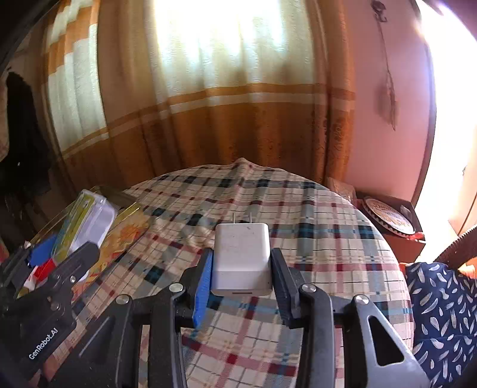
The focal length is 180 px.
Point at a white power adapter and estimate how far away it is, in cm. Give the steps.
Position in the image: (241, 268)
Opposite edges: (213, 255), (269, 255)
Size in pixels = 269 - 213 = 56 px
Physical size ~ 3.4 cm
Distance from the camera = focal length * physical size / size in pixels = 180 * 3.4 / 56 = 10.9 cm
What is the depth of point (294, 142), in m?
0.58
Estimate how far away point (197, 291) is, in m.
0.07
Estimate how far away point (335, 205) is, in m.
0.24
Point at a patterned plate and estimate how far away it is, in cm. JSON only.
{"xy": [388, 217], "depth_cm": 50.7}
